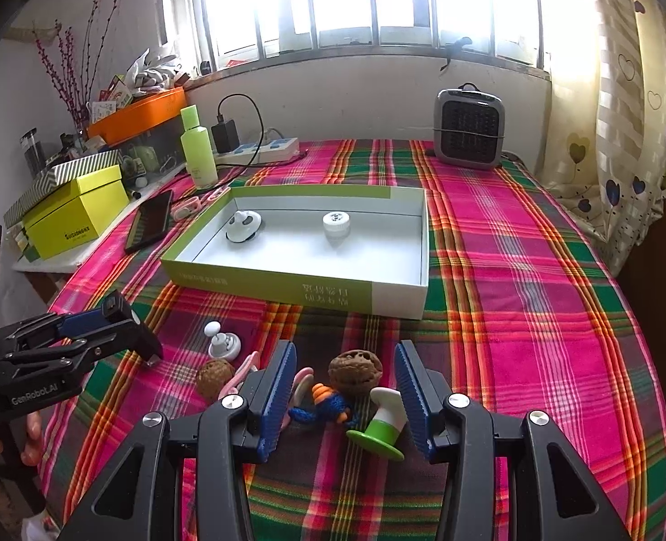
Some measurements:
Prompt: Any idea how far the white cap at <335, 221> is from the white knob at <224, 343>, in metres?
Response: Roughly 0.155 m in a straight line.

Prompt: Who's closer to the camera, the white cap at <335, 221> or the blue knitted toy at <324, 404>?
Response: The blue knitted toy is closer to the camera.

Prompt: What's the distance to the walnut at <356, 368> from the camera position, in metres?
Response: About 0.150 m from the camera.

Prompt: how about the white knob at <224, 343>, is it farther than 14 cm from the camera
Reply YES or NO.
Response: YES

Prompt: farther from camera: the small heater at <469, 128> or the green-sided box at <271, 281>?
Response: The small heater is further away.

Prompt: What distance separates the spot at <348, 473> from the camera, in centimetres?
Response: Estimated at 12.5 cm.

